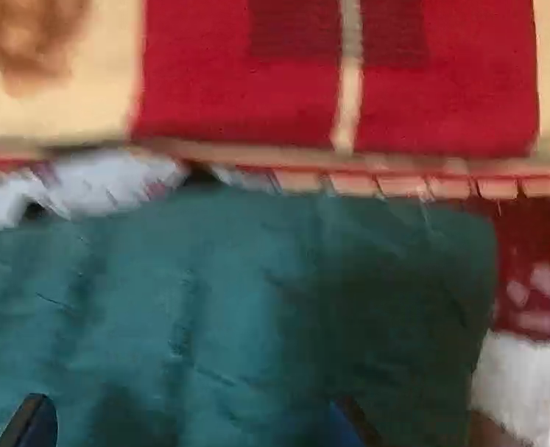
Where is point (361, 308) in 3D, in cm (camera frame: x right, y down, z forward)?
(3.5, 3.2, 17.6)

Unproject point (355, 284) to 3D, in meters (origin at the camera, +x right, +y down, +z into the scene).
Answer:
(0.033, 0.024, 0.182)

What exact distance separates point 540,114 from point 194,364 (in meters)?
0.280

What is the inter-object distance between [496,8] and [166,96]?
23.8cm

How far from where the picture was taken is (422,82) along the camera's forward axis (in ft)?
0.924

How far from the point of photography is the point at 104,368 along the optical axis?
0.161 metres

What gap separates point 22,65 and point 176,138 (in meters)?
0.138

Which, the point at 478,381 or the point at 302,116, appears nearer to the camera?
the point at 478,381

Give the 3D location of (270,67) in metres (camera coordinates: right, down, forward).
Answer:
(0.000, -0.101, 0.285)

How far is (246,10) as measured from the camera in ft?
0.913

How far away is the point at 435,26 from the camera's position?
0.273 m

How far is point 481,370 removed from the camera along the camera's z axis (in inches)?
8.45

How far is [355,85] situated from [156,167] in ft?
0.491

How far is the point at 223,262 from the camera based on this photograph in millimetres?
188

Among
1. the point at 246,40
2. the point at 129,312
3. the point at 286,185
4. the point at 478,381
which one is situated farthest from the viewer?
the point at 286,185

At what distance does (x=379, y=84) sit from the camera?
28.4cm

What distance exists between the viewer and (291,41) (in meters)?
0.281

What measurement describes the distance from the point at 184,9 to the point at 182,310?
0.209 metres

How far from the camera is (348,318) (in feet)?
0.567

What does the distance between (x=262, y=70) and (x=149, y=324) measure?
18.5cm

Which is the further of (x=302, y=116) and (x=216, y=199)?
(x=302, y=116)

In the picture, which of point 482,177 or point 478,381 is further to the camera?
point 482,177

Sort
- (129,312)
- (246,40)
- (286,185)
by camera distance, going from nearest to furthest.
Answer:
(129,312) < (246,40) < (286,185)
